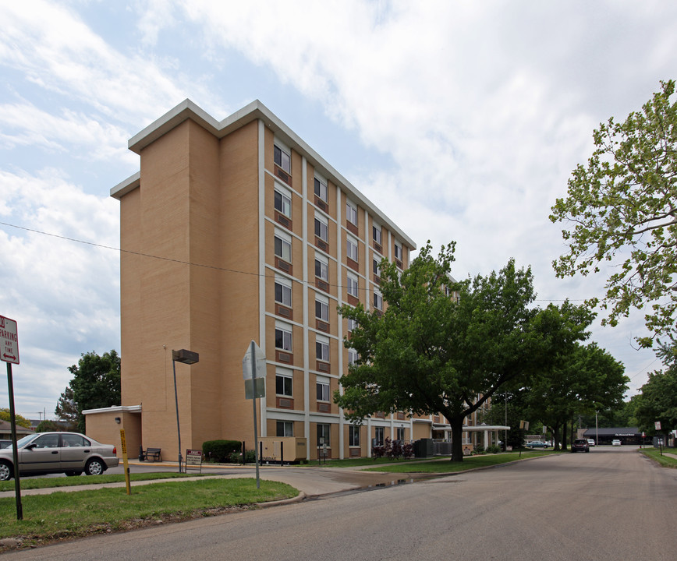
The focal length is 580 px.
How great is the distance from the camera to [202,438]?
3050 centimetres

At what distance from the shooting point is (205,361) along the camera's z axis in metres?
32.0

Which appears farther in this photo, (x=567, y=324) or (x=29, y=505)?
(x=567, y=324)

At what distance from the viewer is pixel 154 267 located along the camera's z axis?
113 ft

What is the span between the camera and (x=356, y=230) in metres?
45.4

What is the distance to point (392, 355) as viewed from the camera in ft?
87.0

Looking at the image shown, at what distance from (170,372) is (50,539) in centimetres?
2508

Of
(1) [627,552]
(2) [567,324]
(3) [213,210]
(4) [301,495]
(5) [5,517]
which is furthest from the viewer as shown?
(3) [213,210]

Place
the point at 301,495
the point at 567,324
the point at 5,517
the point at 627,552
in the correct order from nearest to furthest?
the point at 627,552 < the point at 5,517 < the point at 301,495 < the point at 567,324

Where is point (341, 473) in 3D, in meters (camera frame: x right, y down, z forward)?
(0.10, 7.19, 21.53)

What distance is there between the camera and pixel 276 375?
33312mm

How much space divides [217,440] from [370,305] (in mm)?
19804

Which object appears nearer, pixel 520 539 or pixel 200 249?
pixel 520 539

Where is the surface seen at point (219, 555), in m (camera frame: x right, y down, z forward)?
(-1.34, 3.11, 6.53)

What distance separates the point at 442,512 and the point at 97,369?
1851 inches

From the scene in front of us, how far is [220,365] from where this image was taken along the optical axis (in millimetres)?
32938

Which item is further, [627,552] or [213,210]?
[213,210]

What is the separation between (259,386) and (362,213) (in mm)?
34155

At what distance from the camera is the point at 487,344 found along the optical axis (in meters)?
26.7

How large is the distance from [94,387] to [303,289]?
24629 mm

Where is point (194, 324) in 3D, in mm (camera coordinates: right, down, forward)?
(-7885, 2415, 31656)

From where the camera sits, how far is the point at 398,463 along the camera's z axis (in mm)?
28797

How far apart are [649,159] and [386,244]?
3514 cm
